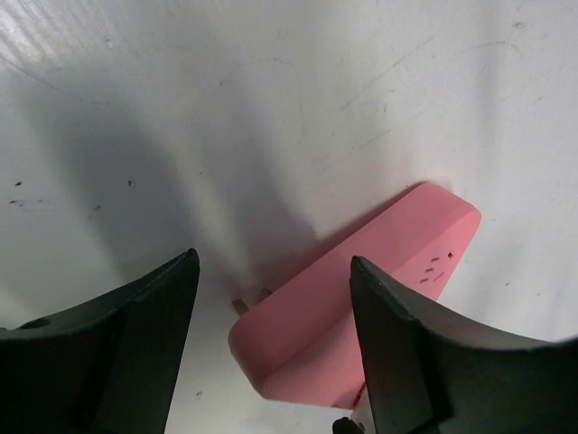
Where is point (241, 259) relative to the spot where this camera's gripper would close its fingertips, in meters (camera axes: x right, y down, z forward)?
(-0.016, 0.001, 0.019)

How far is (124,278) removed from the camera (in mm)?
150

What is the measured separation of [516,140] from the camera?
20.1 cm

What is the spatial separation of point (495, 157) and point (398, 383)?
0.166 metres

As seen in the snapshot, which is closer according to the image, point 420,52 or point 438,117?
point 420,52

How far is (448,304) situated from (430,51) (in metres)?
0.191

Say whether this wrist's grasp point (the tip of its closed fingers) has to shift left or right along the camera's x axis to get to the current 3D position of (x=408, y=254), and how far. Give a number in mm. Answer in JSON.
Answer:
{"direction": "right", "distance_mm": 60}

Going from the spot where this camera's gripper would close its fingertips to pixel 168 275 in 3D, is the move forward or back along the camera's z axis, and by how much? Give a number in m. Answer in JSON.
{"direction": "back", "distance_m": 0.035}

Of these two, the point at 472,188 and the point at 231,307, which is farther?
the point at 472,188

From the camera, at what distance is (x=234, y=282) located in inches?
6.86

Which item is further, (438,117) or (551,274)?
(551,274)

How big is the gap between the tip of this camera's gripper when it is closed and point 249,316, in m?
0.026

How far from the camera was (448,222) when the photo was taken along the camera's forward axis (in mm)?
164

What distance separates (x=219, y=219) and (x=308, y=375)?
0.078 m

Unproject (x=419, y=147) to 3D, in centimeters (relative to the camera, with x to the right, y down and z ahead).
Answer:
(6.6, -3.6, 17.5)

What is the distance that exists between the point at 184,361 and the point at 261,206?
0.098 meters

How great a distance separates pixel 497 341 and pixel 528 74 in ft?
0.565

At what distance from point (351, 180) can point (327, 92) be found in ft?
0.148

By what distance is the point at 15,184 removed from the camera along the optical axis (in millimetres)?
116

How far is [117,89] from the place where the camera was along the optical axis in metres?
0.113

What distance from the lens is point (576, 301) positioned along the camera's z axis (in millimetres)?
373

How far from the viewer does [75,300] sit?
0.478 feet

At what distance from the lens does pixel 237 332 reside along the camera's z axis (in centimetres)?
15.0

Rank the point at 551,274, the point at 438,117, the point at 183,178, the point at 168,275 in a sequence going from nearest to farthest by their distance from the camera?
the point at 168,275 < the point at 183,178 < the point at 438,117 < the point at 551,274

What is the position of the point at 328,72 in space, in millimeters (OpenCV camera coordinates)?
(16, -57, 137)

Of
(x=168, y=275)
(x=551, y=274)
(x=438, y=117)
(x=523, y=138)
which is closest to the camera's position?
(x=168, y=275)

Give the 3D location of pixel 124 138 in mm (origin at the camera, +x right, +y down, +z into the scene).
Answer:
(-56, -28, 121)
